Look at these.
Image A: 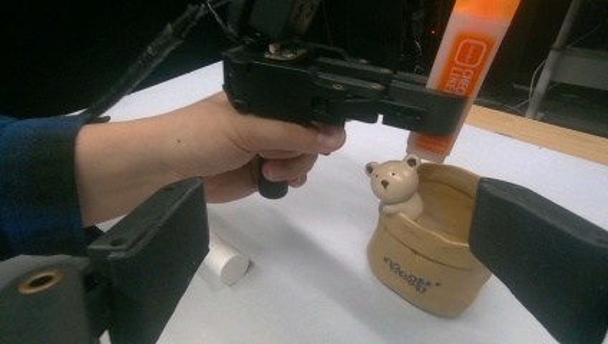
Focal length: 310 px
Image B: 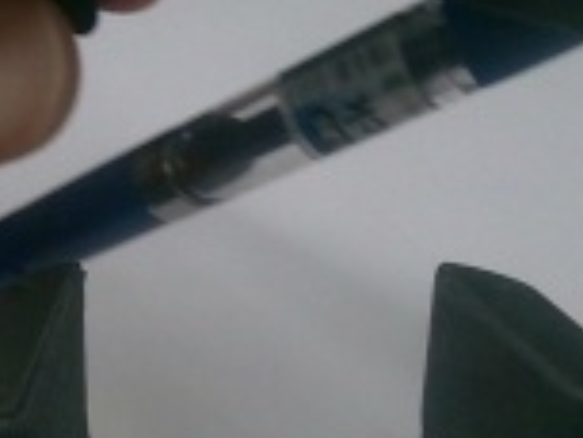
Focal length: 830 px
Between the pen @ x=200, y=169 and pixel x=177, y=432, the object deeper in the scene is pixel x=177, y=432.
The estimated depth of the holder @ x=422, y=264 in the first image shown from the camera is 186 mm.
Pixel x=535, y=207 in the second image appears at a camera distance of 288 mm.
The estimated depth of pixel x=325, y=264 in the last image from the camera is 270 mm.
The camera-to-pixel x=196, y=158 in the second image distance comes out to 105 mm.
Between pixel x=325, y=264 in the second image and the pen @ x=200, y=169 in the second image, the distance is 167 mm.
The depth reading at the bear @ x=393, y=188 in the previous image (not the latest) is 177 mm.
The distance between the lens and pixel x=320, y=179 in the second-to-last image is 336 mm.
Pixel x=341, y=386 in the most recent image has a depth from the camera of 229 mm.
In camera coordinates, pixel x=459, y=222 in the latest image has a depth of 283 mm.
